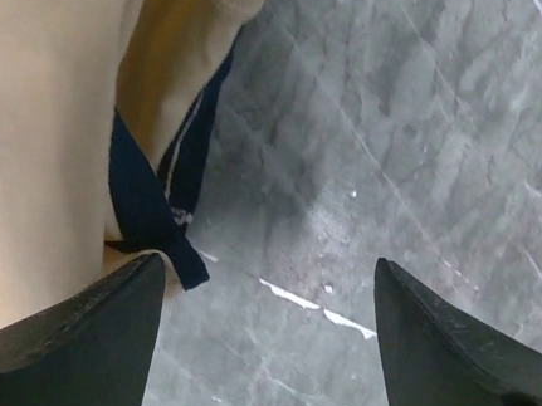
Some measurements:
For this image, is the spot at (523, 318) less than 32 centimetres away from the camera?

Yes.

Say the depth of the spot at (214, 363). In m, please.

Approximately 0.199 metres.

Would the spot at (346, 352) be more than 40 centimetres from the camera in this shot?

No.

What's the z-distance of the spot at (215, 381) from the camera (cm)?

Approximately 20.1 centimetres.

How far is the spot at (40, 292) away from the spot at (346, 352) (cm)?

Approximately 11.6 centimetres.

